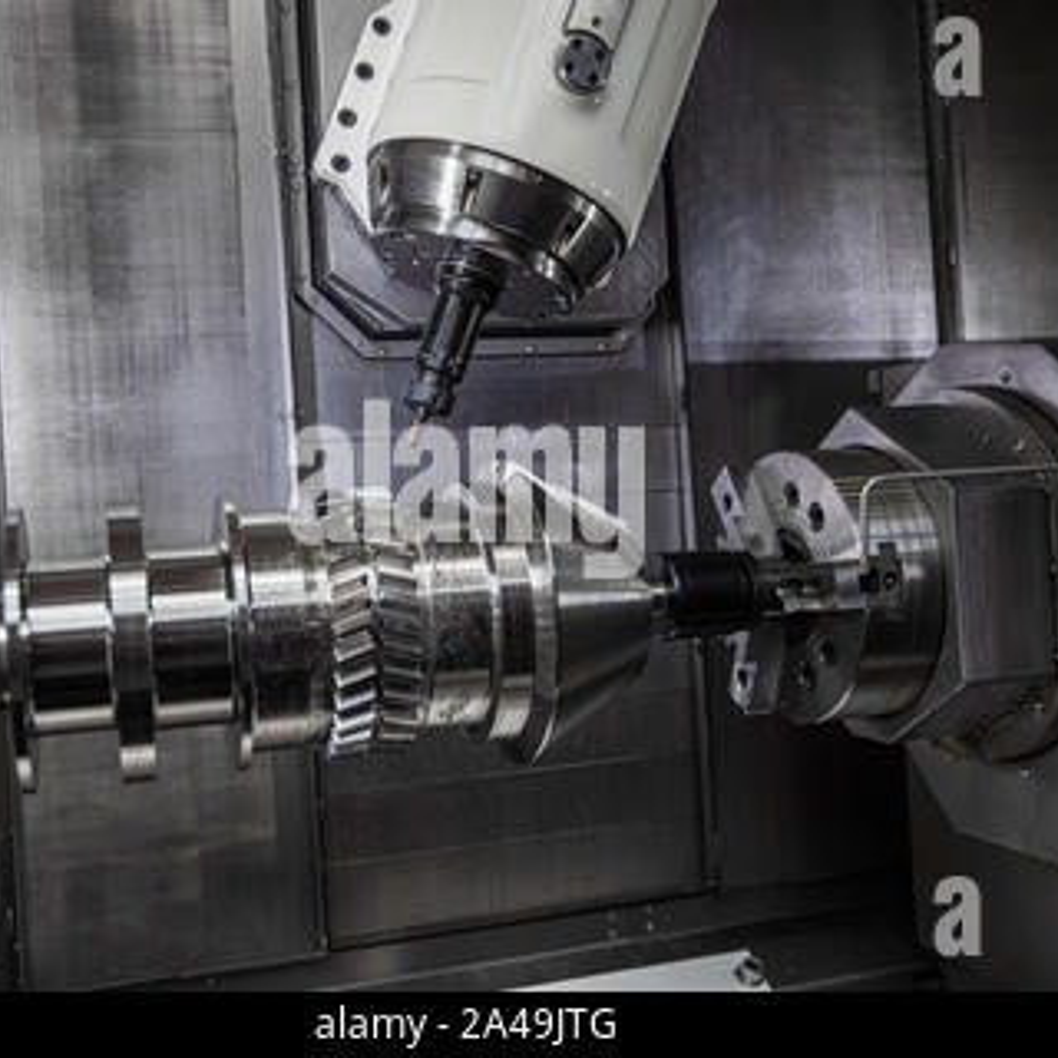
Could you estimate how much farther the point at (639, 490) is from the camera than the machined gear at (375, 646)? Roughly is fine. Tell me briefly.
Approximately 0.6 m.
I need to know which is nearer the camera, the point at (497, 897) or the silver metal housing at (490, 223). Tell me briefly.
The silver metal housing at (490, 223) is nearer the lens.
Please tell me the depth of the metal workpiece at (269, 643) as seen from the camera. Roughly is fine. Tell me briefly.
That's 1.0 m.
